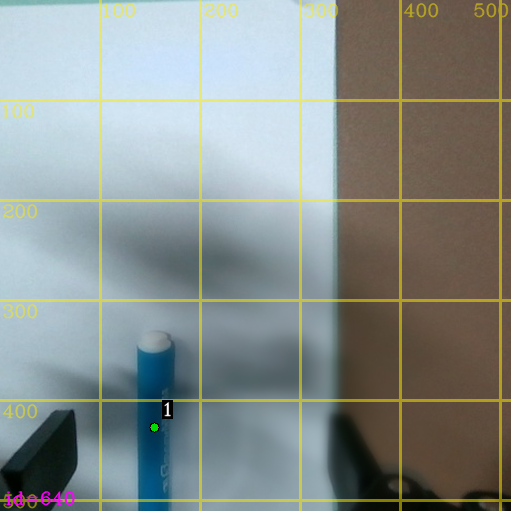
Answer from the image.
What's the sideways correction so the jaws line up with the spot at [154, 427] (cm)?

left 2.6

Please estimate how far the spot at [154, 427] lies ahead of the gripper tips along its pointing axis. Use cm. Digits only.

3.5

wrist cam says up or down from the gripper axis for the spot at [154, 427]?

down

